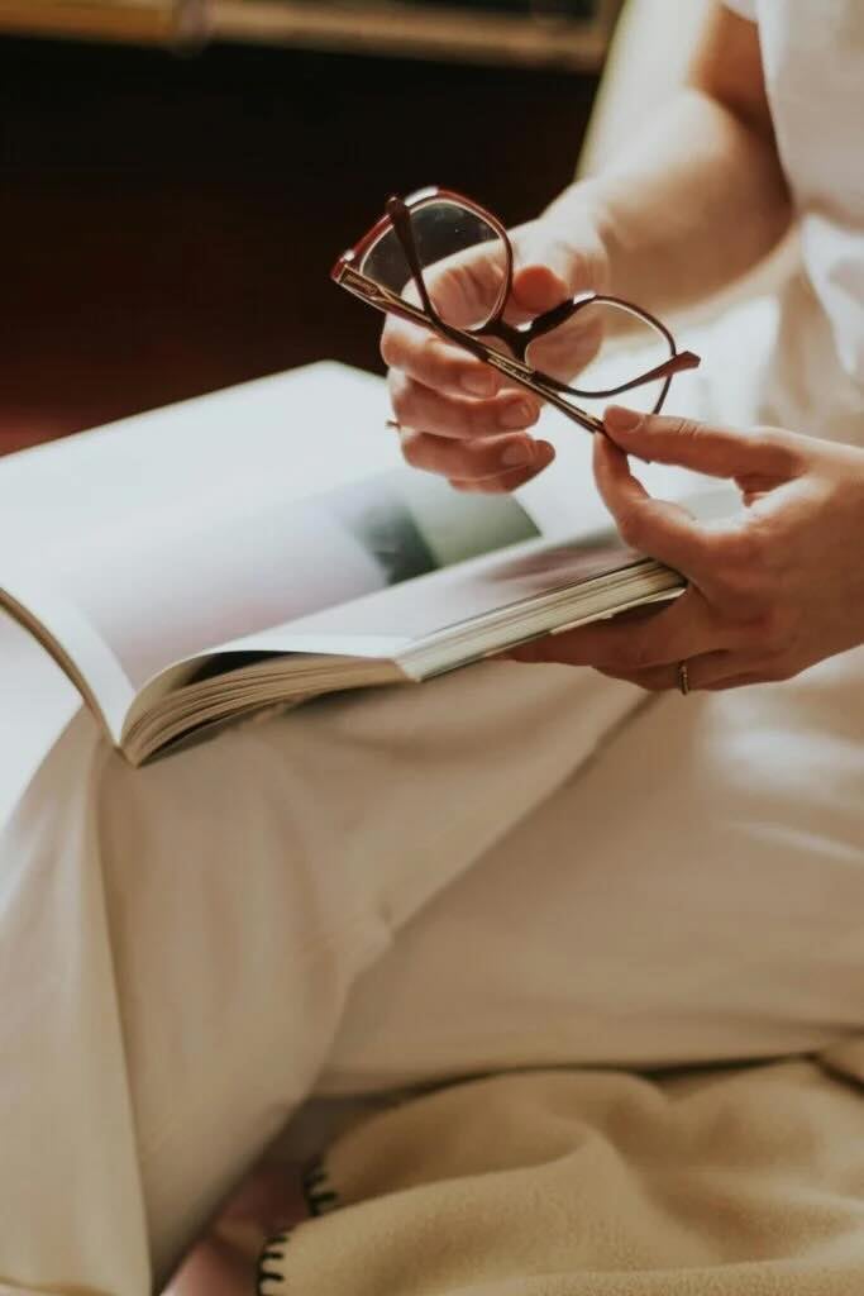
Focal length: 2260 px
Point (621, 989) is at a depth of 848 millimeters.
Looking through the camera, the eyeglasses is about 868 millimeters away.
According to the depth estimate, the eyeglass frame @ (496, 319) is 828 millimeters from the camera.
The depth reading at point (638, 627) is 803 millimeters.
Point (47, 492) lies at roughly 914 millimeters from the camera.
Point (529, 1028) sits 851 millimeters from the camera.
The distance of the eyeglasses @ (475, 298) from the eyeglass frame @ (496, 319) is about 43 millimeters.
